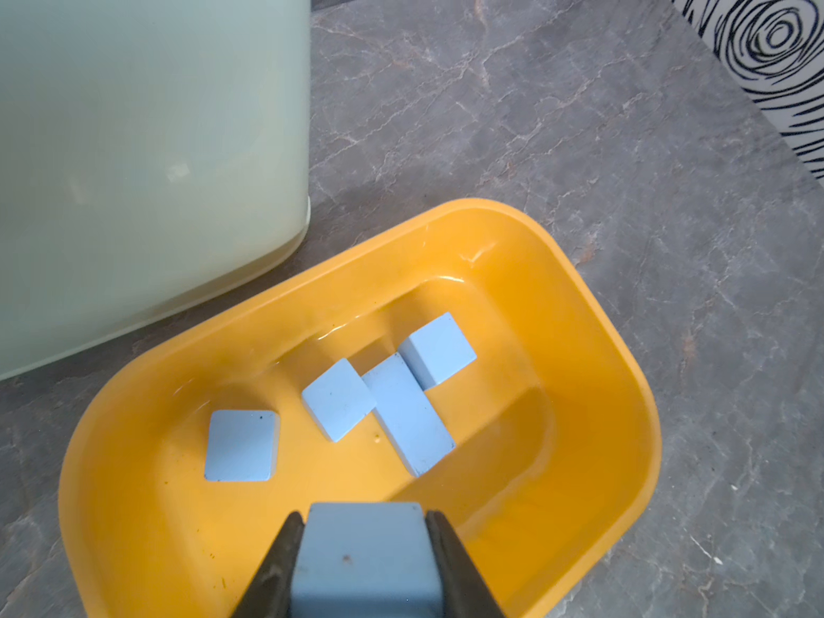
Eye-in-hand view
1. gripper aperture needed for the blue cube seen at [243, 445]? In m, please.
Something like 0.032 metres.
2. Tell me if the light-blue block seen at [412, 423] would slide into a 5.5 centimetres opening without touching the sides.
Yes
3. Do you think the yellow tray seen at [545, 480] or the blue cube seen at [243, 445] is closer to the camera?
Should be the blue cube.
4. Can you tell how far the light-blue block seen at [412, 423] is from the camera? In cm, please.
Close to 19.9 centimetres.
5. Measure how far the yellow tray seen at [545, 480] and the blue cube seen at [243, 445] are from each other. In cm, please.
That's roughly 17.2 centimetres.
